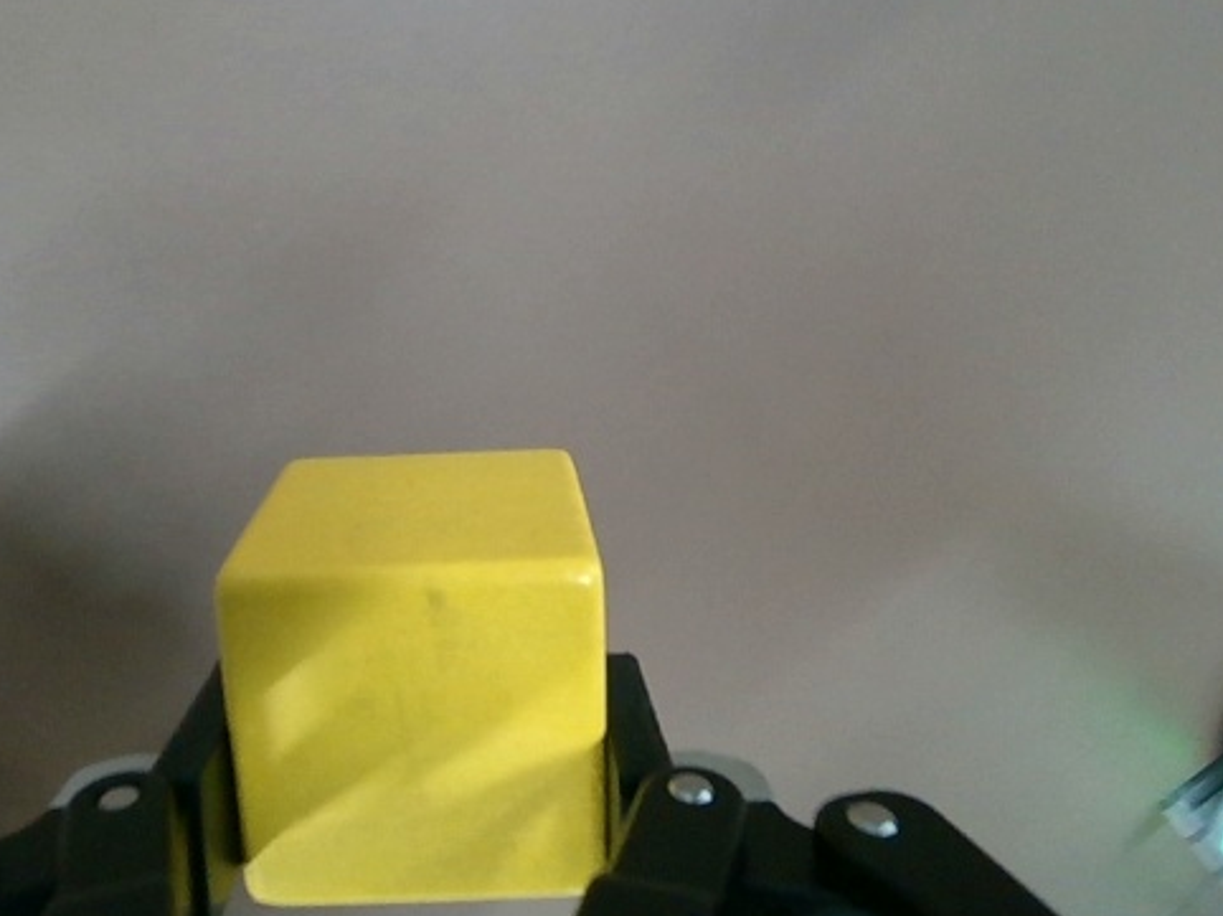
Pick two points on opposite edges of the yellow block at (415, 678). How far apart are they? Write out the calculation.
Real span ≈ 4.8 cm
Edge pixels: (224, 687), (605, 671)
Apparent span = √((605 - 224)² + (687 - 671)²) = 381 px
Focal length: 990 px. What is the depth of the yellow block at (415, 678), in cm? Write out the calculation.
Depth = focal length × real span / apparent span = 990 × 4.8 / 381 = 12.5 cm
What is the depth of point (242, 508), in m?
0.44
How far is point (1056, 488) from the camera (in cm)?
50.6
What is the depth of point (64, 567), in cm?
42.8
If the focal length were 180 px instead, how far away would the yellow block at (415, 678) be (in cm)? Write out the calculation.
Depth = focal length × real span / apparent span = 180 × 4.8 / 381 = 2.3 cm
